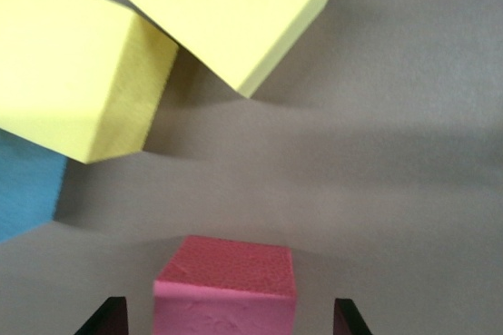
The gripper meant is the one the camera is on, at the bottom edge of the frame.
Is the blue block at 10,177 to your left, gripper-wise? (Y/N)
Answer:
Y
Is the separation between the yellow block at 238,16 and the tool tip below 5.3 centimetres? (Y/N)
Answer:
N
